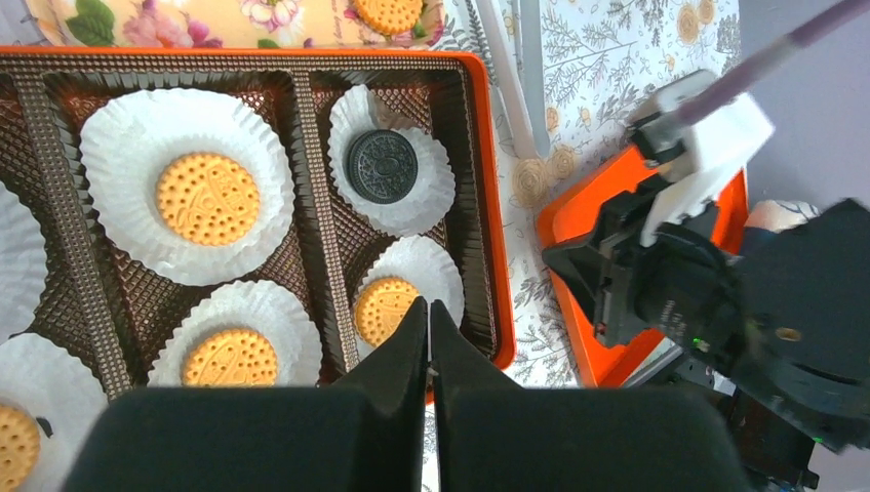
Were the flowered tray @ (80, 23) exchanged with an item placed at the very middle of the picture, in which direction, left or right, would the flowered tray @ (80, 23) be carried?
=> right
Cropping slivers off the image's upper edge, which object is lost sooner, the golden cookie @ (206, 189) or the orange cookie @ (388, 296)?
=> the golden cookie
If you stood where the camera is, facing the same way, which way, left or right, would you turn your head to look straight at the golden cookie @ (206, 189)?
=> left
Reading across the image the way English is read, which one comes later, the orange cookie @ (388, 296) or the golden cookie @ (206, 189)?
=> the orange cookie
